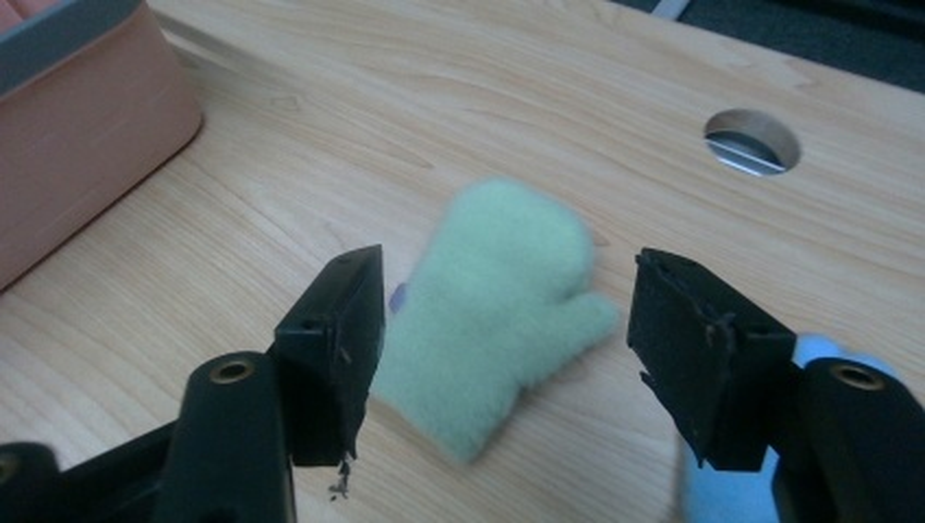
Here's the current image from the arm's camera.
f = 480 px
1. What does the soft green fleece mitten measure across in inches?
about 2.8 inches
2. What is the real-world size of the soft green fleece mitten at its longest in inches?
about 4.2 inches
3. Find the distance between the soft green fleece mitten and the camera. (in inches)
about 7.3 inches
